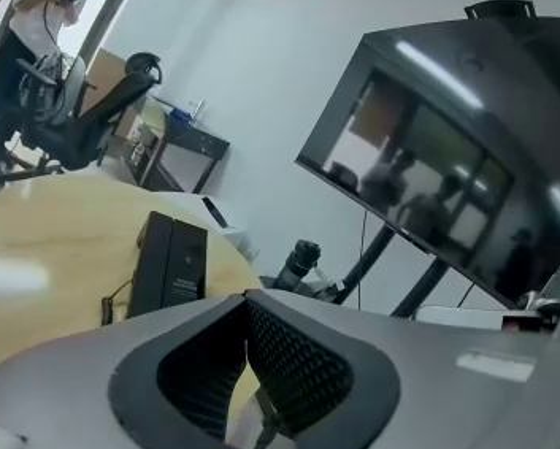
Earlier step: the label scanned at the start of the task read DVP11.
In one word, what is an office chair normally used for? Sitting
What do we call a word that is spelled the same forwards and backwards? It is called a palindrome.
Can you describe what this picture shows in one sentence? A tilted wrist-camera view past a dark gripper shows a room with a light wooden table holding a black box-like object, a large dark screen on a stand, and office chairs in the background.
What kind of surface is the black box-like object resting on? A light wooden tabletop
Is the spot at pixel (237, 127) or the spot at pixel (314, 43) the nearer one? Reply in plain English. The spot at pixel (314, 43) is closer.
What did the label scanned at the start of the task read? DVP11
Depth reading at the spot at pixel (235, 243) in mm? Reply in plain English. Somewhere near 1243 mm.
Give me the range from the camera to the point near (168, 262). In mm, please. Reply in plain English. I'd say 347 mm.
